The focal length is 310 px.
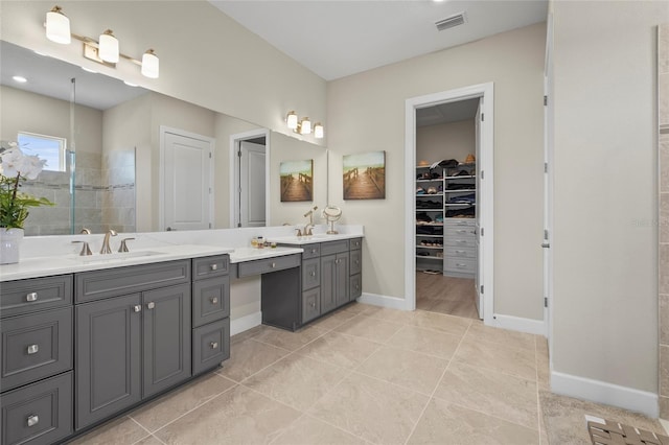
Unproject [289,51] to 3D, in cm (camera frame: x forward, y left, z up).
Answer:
(350, 50, 190)

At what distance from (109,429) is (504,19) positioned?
4197 mm

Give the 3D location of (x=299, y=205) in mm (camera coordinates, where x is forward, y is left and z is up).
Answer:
(3770, 419, 206)

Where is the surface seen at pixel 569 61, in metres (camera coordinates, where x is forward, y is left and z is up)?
(1.92, -1.43, 0.98)

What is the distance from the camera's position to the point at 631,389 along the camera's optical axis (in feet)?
5.83

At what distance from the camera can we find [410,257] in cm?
366

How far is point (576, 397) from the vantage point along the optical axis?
191cm

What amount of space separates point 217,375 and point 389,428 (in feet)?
3.97

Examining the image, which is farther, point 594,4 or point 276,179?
point 276,179

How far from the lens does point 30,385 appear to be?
4.35ft

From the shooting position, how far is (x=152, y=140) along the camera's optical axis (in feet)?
7.54

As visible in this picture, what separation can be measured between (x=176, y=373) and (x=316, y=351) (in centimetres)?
105

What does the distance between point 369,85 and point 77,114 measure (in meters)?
3.01

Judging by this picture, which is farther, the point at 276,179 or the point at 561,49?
the point at 276,179

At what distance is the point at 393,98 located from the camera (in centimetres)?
375

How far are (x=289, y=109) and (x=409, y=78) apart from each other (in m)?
1.44

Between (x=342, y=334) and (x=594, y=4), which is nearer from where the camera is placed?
(x=594, y=4)

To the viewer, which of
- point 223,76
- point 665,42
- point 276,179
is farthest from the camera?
point 276,179

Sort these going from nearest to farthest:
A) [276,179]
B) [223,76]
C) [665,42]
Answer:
[665,42]
[223,76]
[276,179]

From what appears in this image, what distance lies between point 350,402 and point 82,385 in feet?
4.49

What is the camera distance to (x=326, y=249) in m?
3.33

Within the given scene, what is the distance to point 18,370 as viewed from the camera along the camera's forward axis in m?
1.29

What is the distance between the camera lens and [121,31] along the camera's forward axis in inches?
82.7
